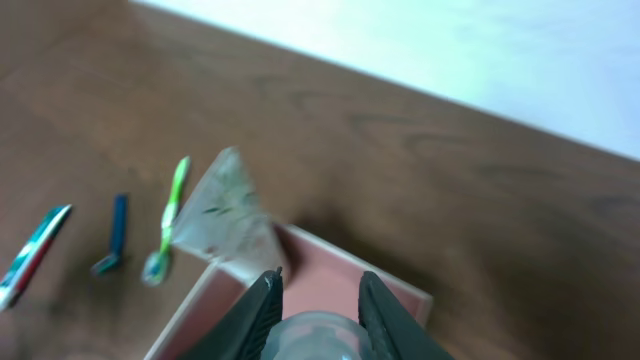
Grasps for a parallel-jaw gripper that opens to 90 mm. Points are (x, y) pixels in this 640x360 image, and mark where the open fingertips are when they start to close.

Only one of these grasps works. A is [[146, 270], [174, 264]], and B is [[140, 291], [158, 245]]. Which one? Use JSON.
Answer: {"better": "A", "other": "slips"}

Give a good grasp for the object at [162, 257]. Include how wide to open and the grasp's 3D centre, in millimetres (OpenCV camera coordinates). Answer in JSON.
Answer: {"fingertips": [[152, 292], [169, 246]], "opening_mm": 59, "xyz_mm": [-197, 114, 408]}

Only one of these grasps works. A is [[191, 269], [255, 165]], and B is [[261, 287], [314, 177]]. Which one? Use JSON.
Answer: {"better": "A", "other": "misses"}

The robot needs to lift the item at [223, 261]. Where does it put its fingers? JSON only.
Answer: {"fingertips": [[188, 266], [251, 165]]}

